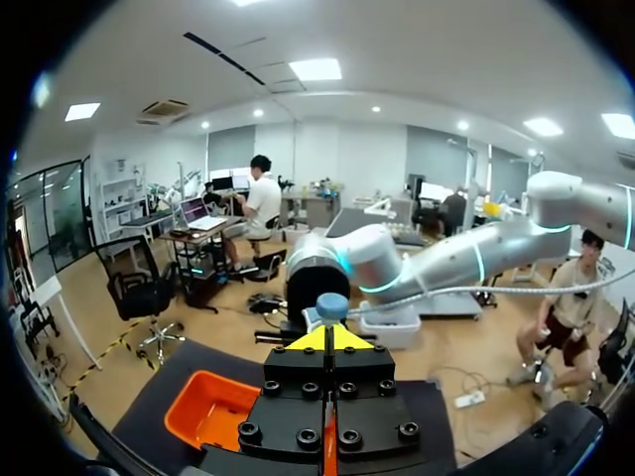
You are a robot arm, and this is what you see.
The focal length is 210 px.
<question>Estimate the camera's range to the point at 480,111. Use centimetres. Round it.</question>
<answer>225 cm</answer>
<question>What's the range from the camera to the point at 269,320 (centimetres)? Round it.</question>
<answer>171 cm</answer>
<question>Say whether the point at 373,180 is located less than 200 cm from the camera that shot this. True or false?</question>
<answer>False</answer>
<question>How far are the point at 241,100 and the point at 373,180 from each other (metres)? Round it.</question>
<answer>3.31 m</answer>
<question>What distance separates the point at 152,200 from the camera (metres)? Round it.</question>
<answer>3.44 m</answer>
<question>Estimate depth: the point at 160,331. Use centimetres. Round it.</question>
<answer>114 cm</answer>
